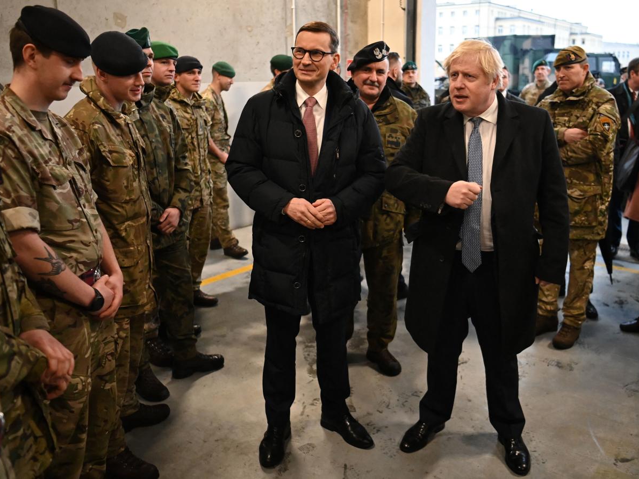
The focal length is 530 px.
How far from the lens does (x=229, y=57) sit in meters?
6.28

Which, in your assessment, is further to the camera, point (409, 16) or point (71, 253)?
point (409, 16)

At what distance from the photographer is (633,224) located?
5.56 meters

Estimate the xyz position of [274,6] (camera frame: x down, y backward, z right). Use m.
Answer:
(-2.94, -6.68, -0.56)

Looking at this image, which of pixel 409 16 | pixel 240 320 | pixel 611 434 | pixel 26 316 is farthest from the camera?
pixel 409 16

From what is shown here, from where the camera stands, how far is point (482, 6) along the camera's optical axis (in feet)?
48.8

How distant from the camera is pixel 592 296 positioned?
4.50 metres

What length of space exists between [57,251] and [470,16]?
1550 centimetres

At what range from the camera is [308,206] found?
2.22 meters

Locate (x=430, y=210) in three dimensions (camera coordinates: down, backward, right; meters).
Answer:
(-0.12, -2.24, 0.47)

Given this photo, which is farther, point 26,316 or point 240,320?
point 240,320

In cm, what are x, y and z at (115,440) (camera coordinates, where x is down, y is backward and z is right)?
(88, -234, -90)

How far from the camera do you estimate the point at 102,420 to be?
2113 mm

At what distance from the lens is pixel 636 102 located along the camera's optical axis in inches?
198

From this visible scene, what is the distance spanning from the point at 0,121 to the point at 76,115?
74cm

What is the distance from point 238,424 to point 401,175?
1.56 metres

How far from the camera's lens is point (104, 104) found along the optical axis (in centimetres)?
237

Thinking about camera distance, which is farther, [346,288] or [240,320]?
[240,320]

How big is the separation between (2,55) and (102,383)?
353cm

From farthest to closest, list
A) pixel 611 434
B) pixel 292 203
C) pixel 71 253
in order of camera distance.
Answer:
pixel 611 434 → pixel 292 203 → pixel 71 253

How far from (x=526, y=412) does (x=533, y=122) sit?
1.59 m

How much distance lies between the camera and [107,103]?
2385 millimetres

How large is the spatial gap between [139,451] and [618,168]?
4394 mm
